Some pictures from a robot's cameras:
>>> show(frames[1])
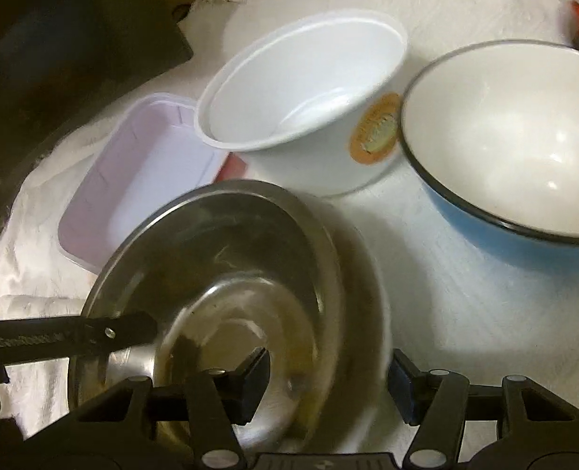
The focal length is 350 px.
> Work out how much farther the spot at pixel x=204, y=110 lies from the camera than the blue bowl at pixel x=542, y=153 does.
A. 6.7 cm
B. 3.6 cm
A.
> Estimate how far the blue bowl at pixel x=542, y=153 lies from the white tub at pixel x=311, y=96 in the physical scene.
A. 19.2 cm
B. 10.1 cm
A.
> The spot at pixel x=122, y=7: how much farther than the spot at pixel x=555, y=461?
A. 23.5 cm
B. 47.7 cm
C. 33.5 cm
A.
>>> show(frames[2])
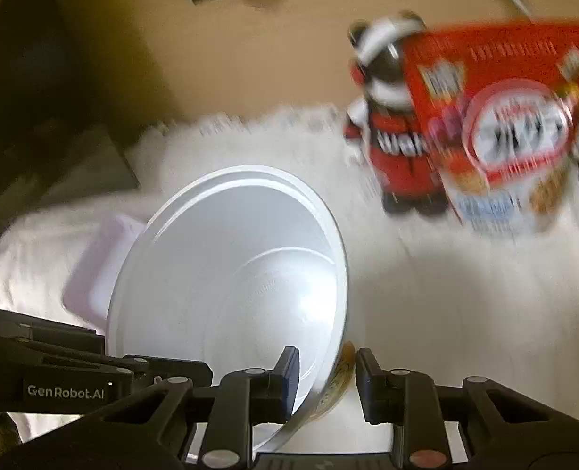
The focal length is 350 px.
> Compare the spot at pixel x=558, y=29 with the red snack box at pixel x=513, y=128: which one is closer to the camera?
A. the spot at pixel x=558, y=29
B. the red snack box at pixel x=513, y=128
A.
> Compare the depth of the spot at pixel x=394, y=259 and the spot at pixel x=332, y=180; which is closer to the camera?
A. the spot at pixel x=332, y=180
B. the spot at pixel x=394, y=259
B.
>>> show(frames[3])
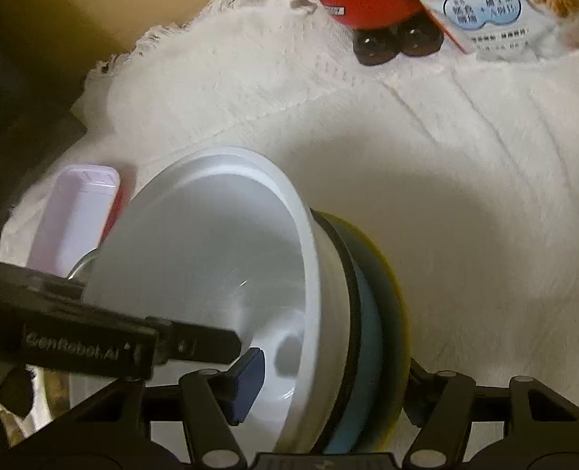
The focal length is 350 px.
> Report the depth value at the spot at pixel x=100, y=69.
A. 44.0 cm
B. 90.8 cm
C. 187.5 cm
A.
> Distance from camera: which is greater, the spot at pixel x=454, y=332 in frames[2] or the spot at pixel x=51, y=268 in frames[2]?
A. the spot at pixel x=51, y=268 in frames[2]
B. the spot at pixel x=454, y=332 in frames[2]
A.
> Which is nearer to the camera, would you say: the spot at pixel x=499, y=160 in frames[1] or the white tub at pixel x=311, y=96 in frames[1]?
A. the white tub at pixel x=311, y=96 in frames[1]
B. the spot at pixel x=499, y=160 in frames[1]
B.
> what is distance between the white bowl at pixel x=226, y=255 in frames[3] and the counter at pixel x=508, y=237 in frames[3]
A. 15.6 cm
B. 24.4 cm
A.
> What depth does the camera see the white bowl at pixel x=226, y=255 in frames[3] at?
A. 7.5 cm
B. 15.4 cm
B.
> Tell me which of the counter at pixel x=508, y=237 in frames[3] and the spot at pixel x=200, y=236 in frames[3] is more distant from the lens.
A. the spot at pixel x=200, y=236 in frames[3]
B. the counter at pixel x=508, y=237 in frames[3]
B.
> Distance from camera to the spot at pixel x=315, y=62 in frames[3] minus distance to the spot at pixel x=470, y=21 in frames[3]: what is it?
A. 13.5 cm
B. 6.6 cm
A.
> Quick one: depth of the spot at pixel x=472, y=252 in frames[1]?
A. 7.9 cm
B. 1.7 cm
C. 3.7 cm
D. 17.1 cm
D.
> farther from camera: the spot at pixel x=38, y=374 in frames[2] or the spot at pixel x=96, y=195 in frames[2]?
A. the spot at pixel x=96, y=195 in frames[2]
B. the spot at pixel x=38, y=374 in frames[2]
A.
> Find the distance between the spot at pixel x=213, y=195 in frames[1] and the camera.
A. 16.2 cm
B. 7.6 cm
A.
